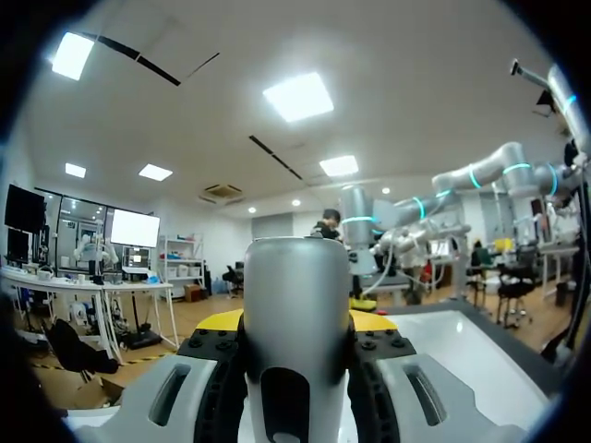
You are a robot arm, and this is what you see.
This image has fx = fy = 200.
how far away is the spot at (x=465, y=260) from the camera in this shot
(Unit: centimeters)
164.3 centimeters

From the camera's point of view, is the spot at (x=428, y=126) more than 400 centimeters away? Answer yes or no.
No

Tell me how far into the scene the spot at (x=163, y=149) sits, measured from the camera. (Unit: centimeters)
232.5 centimeters

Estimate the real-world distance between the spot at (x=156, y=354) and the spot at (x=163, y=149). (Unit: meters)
2.799 meters

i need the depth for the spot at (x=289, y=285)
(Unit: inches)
2.9 inches

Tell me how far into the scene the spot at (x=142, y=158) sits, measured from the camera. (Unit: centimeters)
235.7 centimeters

